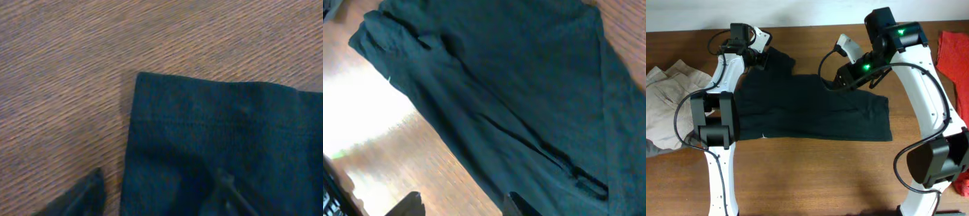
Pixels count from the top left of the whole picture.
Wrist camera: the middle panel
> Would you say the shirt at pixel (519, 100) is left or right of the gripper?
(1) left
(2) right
(2)
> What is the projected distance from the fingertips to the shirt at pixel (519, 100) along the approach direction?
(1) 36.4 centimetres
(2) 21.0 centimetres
(2)
